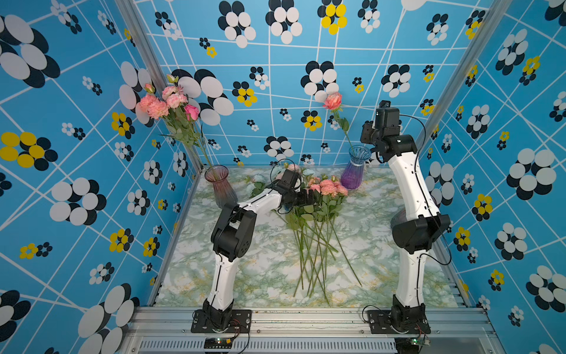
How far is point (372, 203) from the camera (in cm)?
107.4
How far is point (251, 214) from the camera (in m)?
0.56
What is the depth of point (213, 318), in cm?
65.1
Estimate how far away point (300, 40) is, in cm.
79.1
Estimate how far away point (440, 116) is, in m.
0.97
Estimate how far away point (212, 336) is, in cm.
73.0
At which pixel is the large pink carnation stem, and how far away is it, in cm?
(153, 107), 74.5 cm
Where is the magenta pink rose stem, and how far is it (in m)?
(191, 111), 0.798 m
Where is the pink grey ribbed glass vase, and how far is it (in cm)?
(226, 198), 99.2 cm
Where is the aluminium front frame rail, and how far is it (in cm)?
(162, 330), 74.6 cm
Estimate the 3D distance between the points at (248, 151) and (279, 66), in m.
0.47
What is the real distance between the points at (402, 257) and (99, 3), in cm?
113.6
